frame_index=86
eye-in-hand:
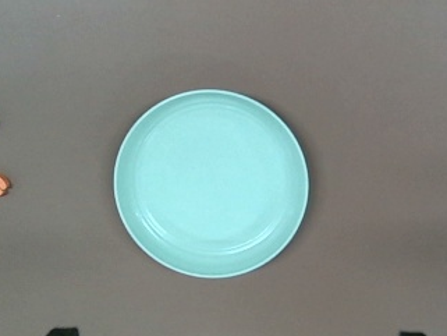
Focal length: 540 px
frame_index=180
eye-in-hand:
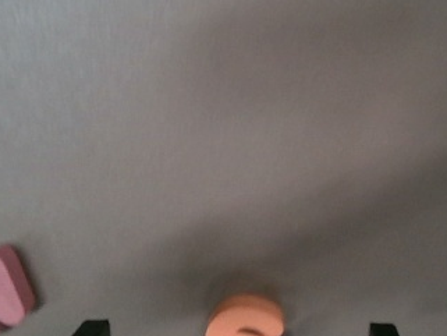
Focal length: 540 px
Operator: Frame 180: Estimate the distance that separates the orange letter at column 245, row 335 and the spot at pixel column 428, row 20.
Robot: I get 11.7 cm.
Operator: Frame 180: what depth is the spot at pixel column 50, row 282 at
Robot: 19.2 cm or so.
